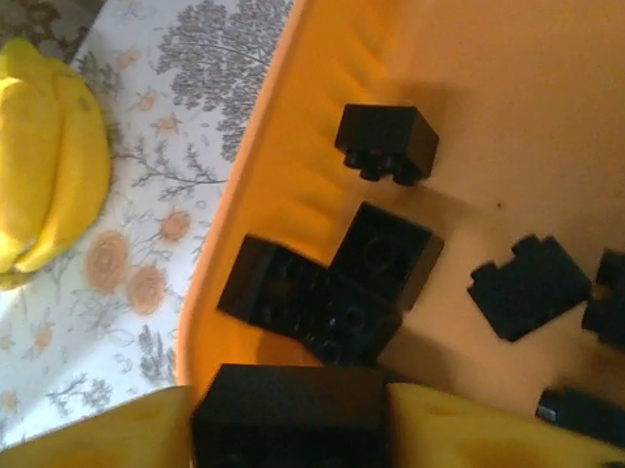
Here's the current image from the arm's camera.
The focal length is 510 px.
1. If a cloth is pulled across the picture starting from the left edge, which gets covered first: the black brick at (283, 428) or the banana?
the banana
2. Using a heat-style depth colormap where near is light and far is dark, would the banana or the black brick at (283, 428) be the darker patch? Answer the black brick at (283, 428) or the banana.
the banana
3. To move the banana toward the middle of the image, do I slide it right or left?
right
4. If this were one lens of a stereo pair, which would show the larger disparity between left and right images: the banana or the black brick at (283, 428)?
the black brick
